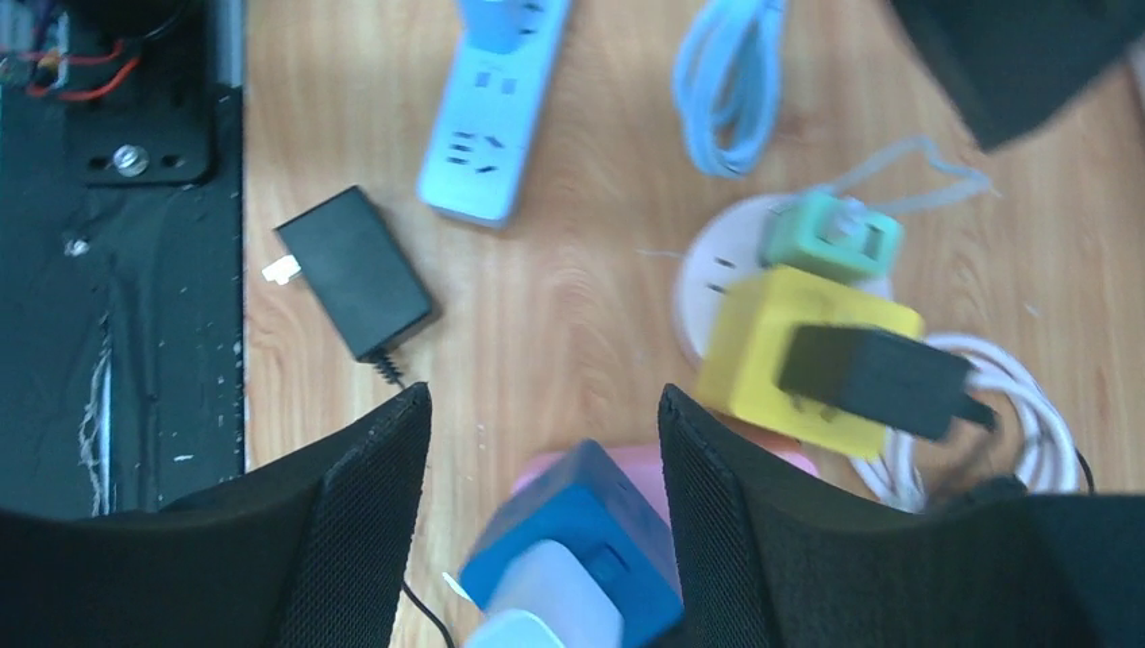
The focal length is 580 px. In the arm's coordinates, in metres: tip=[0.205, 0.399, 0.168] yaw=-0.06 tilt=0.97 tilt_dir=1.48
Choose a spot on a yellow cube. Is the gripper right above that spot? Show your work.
Yellow cube: at (781, 300)
Spot straight below the gripper: (543, 389)
Offset right in the image ≈ 0.086 m
Offset up in the image ≈ 0.033 m
Image right, in the arm's axes = (cos(yaw), sin(yaw)) = (cos(-0.06), sin(-0.06)) = (0.998, -0.060)
Image up, in the arm's axes = (-sin(yaw), cos(yaw)) = (0.060, 0.998)
Move = offset right × image right + offset up × image up = 0.086 × (0.998, -0.060) + 0.033 × (0.060, 0.998) = (0.088, 0.028) m
Target = tip + move = (0.205, 0.399) + (0.088, 0.028) = (0.293, 0.427) m
Length of the move = √(0.088² + 0.028²) = 0.092 m
Lined up (within 0.02 m)? 0.092 ≥ 0.02, so no
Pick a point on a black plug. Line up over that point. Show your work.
Black plug: at (876, 374)
Spot straight below the gripper: (543, 389)
Offset right in the image ≈ 0.093 m
Offset up in the image ≈ 0.007 m
Image right, in the arm's axes = (cos(yaw), sin(yaw)) = (cos(-0.06), sin(-0.06)) = (0.998, -0.060)
Image up, in the arm's axes = (-sin(yaw), cos(yaw)) = (0.060, 0.998)
Move = offset right × image right + offset up × image up = 0.093 × (0.998, -0.060) + 0.007 × (0.060, 0.998) = (0.093, 0.001) m
Target = tip + move = (0.205, 0.399) + (0.093, 0.001) = (0.298, 0.400) m
Length of the move = √(0.093² + 0.001²) = 0.093 m
Lined up to begin with (within 0.02 m)? 0.093 ≥ 0.02, so no
